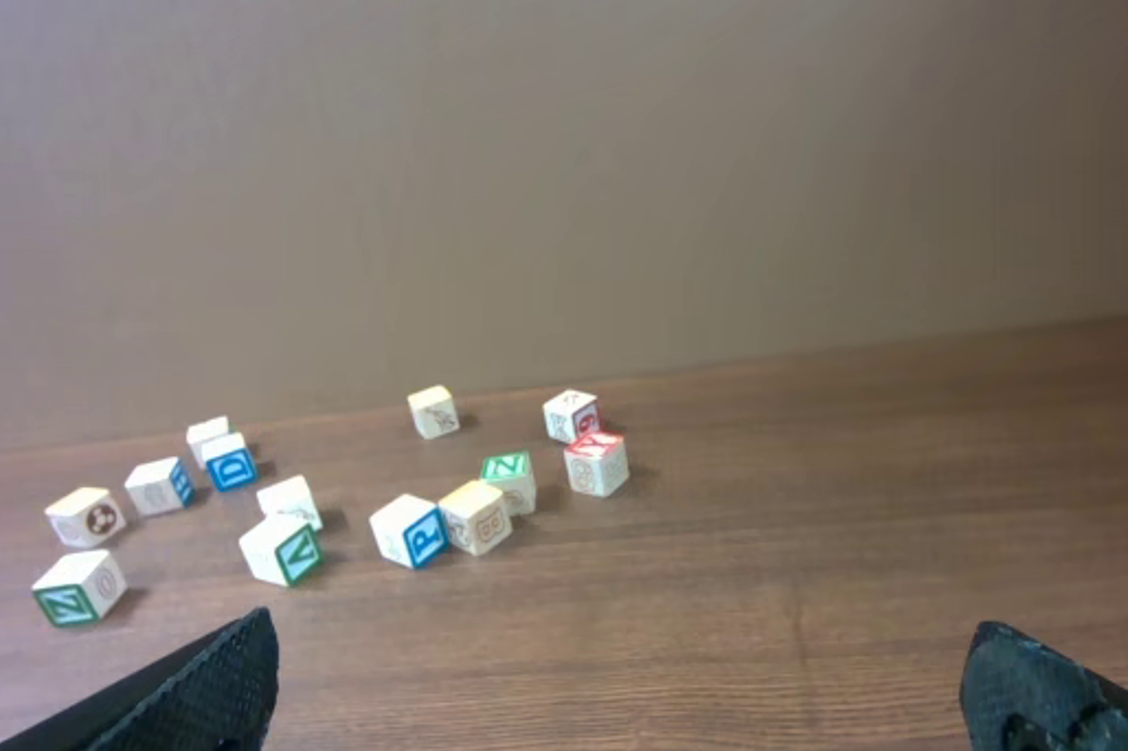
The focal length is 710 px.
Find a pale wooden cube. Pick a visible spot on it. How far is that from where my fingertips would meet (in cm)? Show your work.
Where the fingertips would meet: at (619, 655), depth: about 9.5 cm
Pale wooden cube: at (475, 506), depth: about 42.6 cm
Ahead = object depth - fingertip depth = 42.6 - 9.5 = 33.1 cm
Right of the fingertips: about -8.7 cm
Down from the fingertips: about 3.2 cm
Straight-line distance = sqrt(ahead^2 + right^2 + down^2) = sqrt(33.1^2 + (-8.7)^2 + 3.2^2) = 34.4 cm
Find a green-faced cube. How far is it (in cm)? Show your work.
Position in the image: (508, 473)
Edges: (503, 454), (515, 515)
Size in the image = sqrt((515 - 503)^2 + (515 - 454)^2) = 62 px
Real size: about 4.0 cm
Distance = focal length * real size / size in the image = 710 * 4.0 / 62 = 45.8 cm
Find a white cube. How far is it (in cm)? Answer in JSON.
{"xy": [80, 589], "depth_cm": 41.2}
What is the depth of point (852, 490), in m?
0.435
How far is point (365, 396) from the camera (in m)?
0.661
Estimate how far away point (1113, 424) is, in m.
0.459
